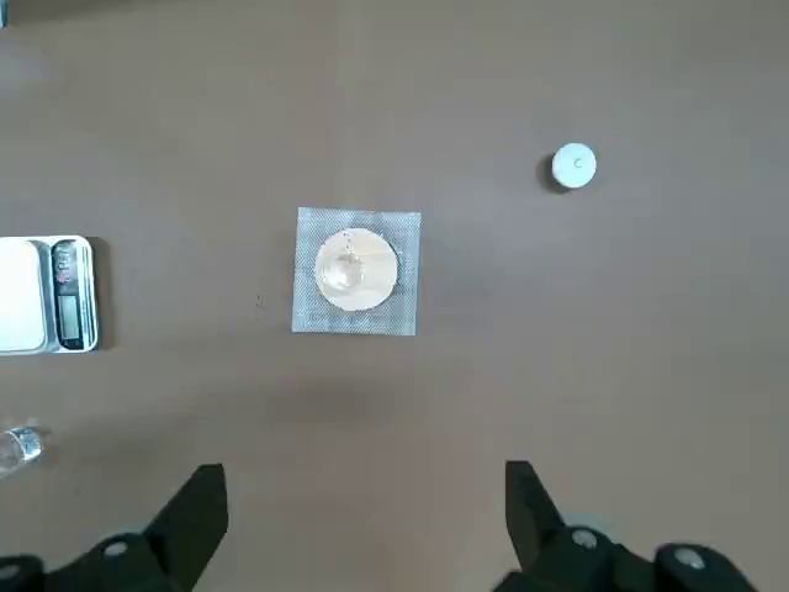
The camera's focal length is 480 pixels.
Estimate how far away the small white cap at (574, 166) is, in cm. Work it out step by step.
Actual size ≈ 5.2 cm
Edge pixels: (574, 143), (574, 188)
Size in the image = 188 − 143 = 45 px
Distance from the camera = focal length × actual size ÷ size in the image = 480 × 5.2 ÷ 45 = 55.5 cm
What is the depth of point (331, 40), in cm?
58.8
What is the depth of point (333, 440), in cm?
62.0
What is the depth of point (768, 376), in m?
0.596
